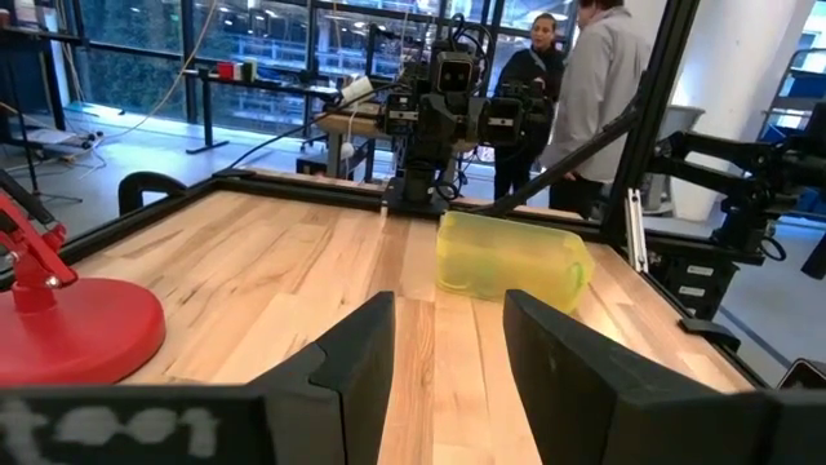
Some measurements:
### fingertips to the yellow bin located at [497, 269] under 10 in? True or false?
false

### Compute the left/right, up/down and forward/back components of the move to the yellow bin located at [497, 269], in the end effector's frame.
right: 3.3 in, down: 5.9 in and forward: 14.0 in

